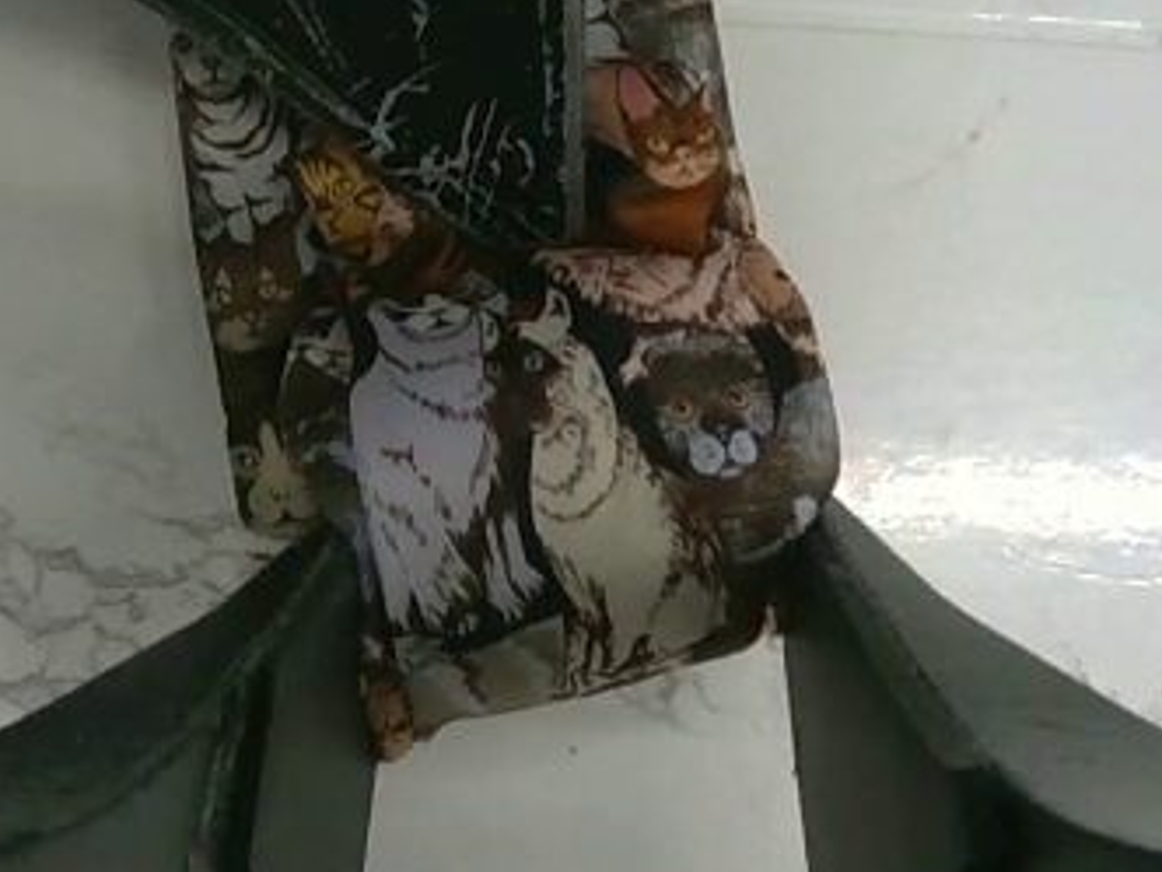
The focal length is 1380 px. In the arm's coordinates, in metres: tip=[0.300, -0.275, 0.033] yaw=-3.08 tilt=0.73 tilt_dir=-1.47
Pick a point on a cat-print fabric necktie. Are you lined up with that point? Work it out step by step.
Cat-print fabric necktie: at (561, 446)
Going straight down, the gripper lands at: (585, 528)
Offset right in the image ~ -0.001 m
Offset up in the image ~ 0.012 m
Image right, in the arm's axes = (cos(yaw), sin(yaw)) = (cos(-3.08), sin(-3.08)) = (-0.998, -0.062)
Image up, in the arm's axes = (-sin(yaw), cos(yaw)) = (0.062, -0.998)
Move = offset right * image right + offset up * image up = -0.001 * (-0.998, -0.062) + 0.012 * (0.062, -0.998) = (0.002, -0.012) m
Target = tip + move = (0.300, -0.275) + (0.002, -0.012) = (0.302, -0.287) m
Distance to move = sqrt(0.002**2 + (-0.012)**2) = 0.012 m
Lined up (within 0.02 m)? 0.012 < 0.02, so yes
